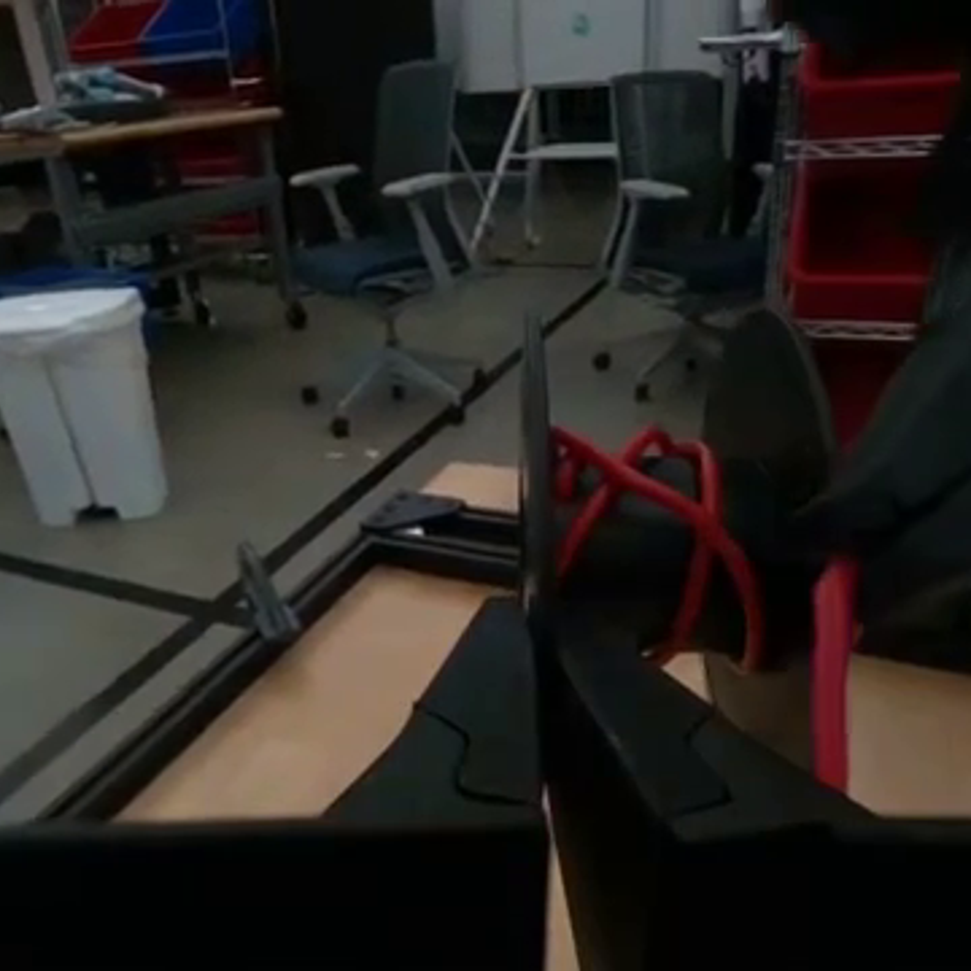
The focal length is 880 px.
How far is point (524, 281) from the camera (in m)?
4.467
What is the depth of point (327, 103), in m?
3.837
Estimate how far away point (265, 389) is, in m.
3.385
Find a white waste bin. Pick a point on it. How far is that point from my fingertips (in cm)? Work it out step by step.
Where the fingertips would meet: at (550, 645), depth ≈ 11.0 cm
White waste bin: at (60, 341), depth ≈ 219.6 cm
Ahead = object depth − fingertip depth = 219.6 − 11.0 = 208.6 cm
Right of the fingertips ≈ -104.3 cm
Down from the fingertips ≈ -40.3 cm
Straight-line distance = √(ahead² + right² + down²) = √(208.6² + (-104.3)² + (-40.3)²) = 236.7 cm
